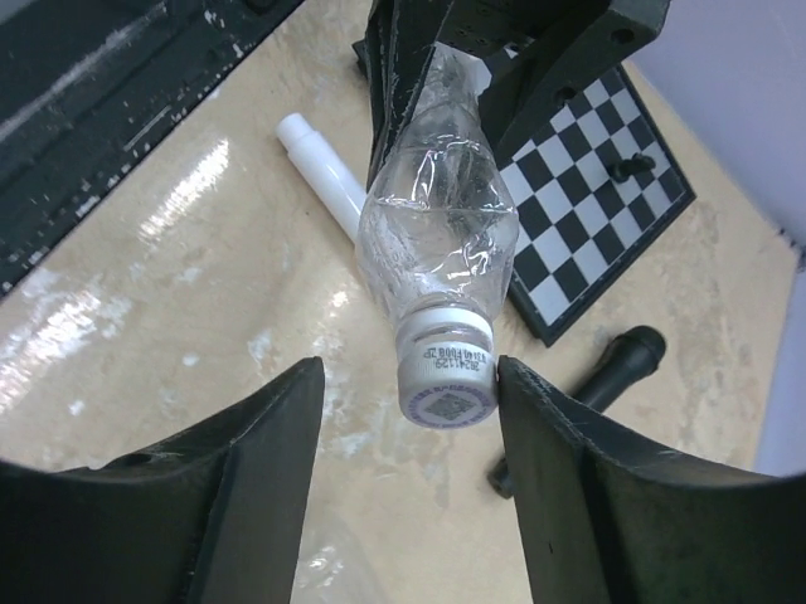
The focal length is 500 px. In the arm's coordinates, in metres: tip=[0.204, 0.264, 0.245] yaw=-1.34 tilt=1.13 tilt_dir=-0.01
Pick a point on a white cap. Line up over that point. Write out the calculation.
White cap: at (446, 378)
Spot straight below the gripper: (408, 369)
Gap right in the image ≈ 0.003 m
Gap up in the image ≈ -0.004 m
Image right, in the arm's axes = (cos(yaw), sin(yaw)) = (cos(-1.34), sin(-1.34)) = (0.229, -0.973)
Image up, in the arm's axes = (-sin(yaw), cos(yaw)) = (0.973, 0.229)
Move = gap right × image right + gap up × image up = 0.003 × (0.229, -0.973) + (-0.004) × (0.973, 0.229) = (-0.003, -0.004) m
Target = tip + move = (0.204, 0.264) + (-0.003, -0.004) = (0.201, 0.260) m
Length of the move = √((-0.003)² + (-0.004)²) = 0.005 m
Lined up already (within 0.02 m)? 0.005 < 0.02, so yes
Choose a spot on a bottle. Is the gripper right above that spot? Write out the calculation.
Bottle: at (437, 227)
Spot straight below the gripper: (408, 369)
Gap right in the image ≈ 0.012 m
Gap up in the image ≈ 0.048 m
Image right, in the arm's axes = (cos(yaw), sin(yaw)) = (cos(-1.34), sin(-1.34)) = (0.229, -0.973)
Image up, in the arm's axes = (-sin(yaw), cos(yaw)) = (0.973, 0.229)
Move = gap right × image right + gap up × image up = 0.012 × (0.229, -0.973) + 0.048 × (0.973, 0.229) = (0.049, -0.001) m
Target = tip + move = (0.204, 0.264) + (0.049, -0.001) = (0.253, 0.263) m
Length of the move = √(0.049² + (-0.001)²) = 0.049 m
Lined up (within 0.02 m)? 0.049 ≥ 0.02, so no
